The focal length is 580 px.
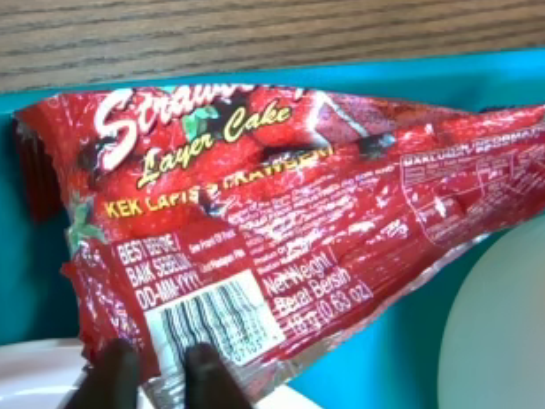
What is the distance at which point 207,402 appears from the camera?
0.072 meters

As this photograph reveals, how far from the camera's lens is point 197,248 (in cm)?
11.9

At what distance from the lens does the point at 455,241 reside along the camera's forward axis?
0.144m

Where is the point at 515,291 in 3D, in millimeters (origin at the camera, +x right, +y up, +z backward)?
(55, -20, -146)

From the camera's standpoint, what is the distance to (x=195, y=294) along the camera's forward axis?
0.114 meters

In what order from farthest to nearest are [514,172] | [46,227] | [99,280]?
[514,172]
[46,227]
[99,280]

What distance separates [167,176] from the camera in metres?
0.120

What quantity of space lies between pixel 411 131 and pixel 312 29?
0.163ft

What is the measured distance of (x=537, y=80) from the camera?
0.620 ft

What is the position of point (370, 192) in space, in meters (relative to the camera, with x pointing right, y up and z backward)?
(0.021, 0.003, -0.137)

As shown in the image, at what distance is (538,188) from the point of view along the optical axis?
15.2 cm

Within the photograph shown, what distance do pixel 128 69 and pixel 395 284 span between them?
0.270 ft

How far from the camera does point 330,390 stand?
0.521ft

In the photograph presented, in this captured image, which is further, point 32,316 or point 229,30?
point 229,30

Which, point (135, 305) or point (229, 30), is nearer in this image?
point (135, 305)

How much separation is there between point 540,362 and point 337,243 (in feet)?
0.150

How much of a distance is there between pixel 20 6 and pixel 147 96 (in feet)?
0.156

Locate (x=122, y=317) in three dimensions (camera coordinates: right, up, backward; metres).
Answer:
(-0.028, -0.021, -0.106)

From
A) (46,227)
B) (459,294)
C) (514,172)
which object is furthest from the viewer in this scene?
(459,294)

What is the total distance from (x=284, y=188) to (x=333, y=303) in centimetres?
2.6

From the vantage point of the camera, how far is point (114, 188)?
11.5 centimetres

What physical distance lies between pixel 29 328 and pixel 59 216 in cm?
2.6

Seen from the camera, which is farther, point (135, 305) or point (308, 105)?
point (308, 105)
